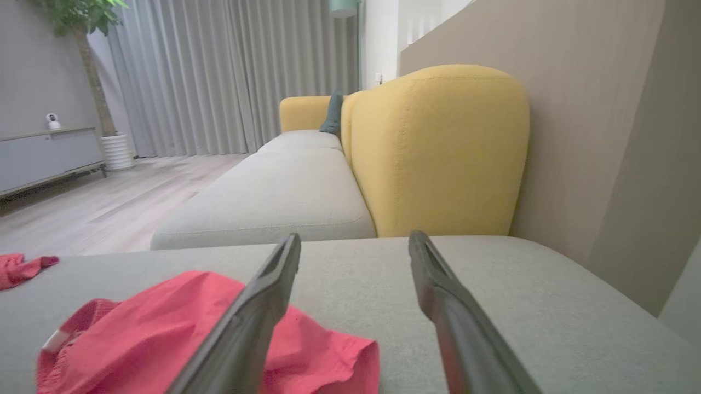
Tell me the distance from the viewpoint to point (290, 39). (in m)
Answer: 3.30
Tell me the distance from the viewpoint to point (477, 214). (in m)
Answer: 0.61
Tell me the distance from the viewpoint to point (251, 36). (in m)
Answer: 3.25
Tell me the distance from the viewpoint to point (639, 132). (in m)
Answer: 0.39
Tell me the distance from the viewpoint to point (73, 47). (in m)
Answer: 2.58
